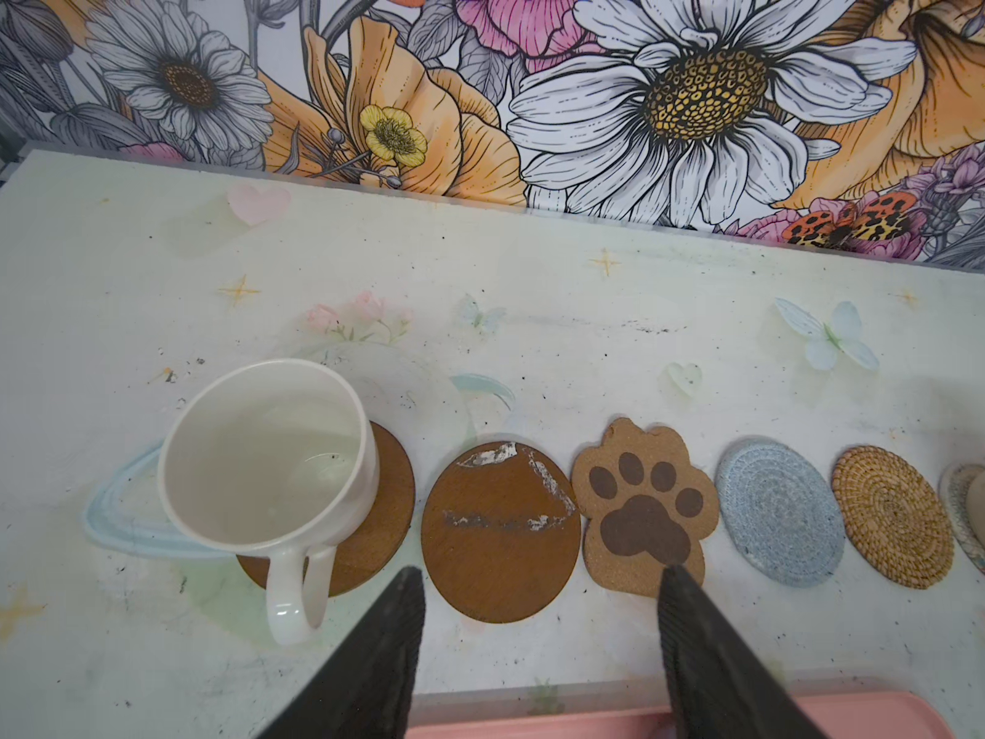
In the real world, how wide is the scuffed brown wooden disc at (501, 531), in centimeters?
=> 10.7cm.
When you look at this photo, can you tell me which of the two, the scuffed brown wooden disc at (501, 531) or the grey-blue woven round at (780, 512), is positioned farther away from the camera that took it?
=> The grey-blue woven round.
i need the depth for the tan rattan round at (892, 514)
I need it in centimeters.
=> 35.0cm.
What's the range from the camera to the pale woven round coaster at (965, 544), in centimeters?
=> 35.2cm.
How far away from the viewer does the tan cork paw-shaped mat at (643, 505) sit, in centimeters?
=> 31.1cm.
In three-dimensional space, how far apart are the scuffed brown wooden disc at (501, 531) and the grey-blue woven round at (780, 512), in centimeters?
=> 22.3cm.
